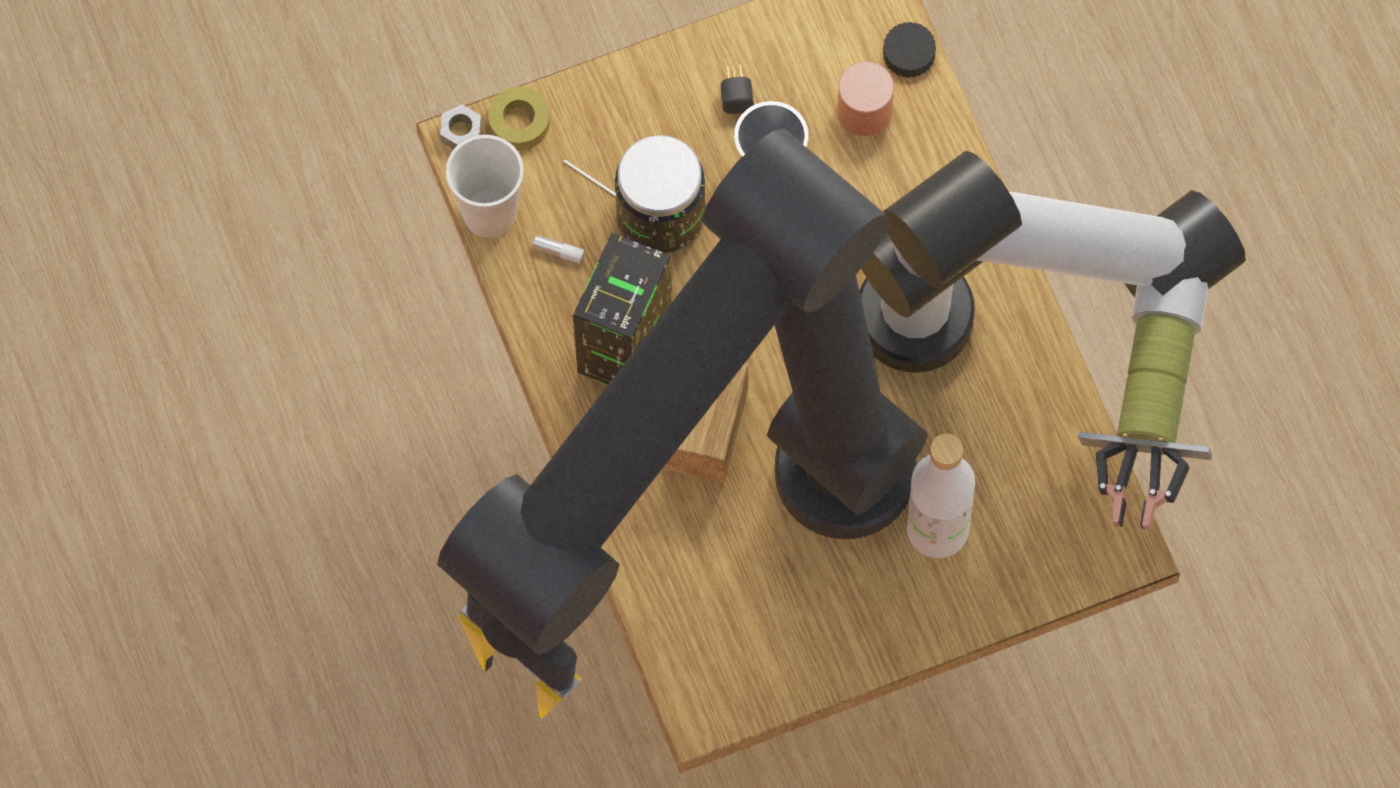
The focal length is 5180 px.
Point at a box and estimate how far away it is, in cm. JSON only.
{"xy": [620, 306], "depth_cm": 493.9}
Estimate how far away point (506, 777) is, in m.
5.573
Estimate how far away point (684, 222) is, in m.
5.065
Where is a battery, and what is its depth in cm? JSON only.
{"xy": [558, 249], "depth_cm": 511.5}
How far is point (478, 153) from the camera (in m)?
5.079
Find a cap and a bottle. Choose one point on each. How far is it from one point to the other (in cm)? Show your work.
Cap: pixel (909, 49), depth ≈ 518.0 cm
Bottle: pixel (941, 499), depth ≈ 487.3 cm
Offset across the image ≈ 44.4 cm
Depth offset = 518.0 − 487.3 = 30.7 cm
Total distance = √(offset across the image² + depth offset²) = √(44.4² + 30.7²) = 54.0 cm
